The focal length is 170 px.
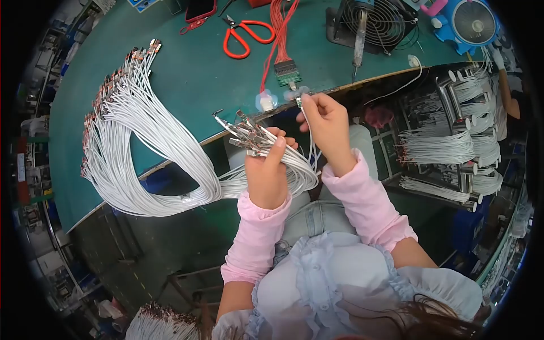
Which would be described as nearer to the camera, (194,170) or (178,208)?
(194,170)

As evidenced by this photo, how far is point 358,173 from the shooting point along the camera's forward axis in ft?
0.776

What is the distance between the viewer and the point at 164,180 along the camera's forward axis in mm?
1022

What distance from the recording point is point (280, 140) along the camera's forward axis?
238mm

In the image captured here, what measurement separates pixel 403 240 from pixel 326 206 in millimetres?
215

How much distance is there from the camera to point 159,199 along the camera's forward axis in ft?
1.060

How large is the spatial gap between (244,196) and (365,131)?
515mm

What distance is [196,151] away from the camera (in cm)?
27.1

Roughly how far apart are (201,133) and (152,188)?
978mm

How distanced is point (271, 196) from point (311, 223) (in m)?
0.164

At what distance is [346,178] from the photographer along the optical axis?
241 mm

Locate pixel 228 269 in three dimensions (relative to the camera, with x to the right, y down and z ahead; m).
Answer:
(-0.087, 0.203, 0.281)

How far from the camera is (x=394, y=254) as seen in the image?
19.4 cm

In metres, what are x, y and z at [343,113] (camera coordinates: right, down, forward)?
(0.098, -0.071, 0.225)

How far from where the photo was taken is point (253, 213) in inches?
9.28

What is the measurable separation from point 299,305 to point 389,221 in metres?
0.204

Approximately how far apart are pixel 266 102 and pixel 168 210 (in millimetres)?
323

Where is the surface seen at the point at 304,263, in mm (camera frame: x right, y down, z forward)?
(45, 149, 224)

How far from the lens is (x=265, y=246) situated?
0.266 metres
